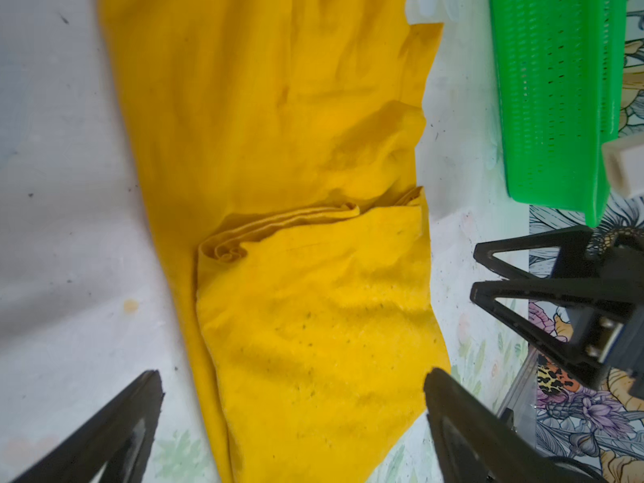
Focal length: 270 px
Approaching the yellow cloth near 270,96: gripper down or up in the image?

up

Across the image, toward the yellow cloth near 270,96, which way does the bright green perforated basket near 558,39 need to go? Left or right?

left

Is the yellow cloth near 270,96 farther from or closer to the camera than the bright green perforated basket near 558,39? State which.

closer

